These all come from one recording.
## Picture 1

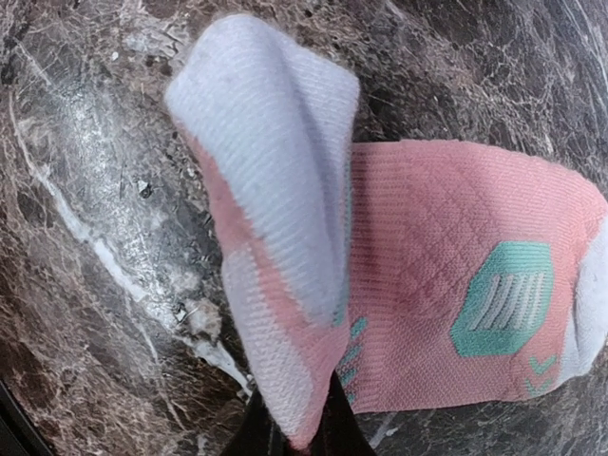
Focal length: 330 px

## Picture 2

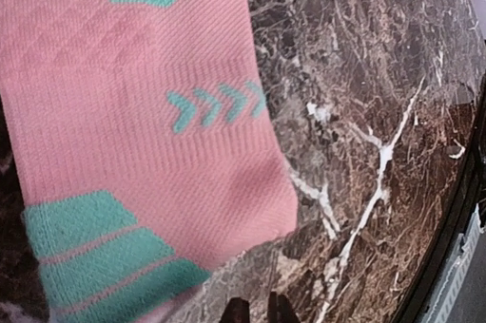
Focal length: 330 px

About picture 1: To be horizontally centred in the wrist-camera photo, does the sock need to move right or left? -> left
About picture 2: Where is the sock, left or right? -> left
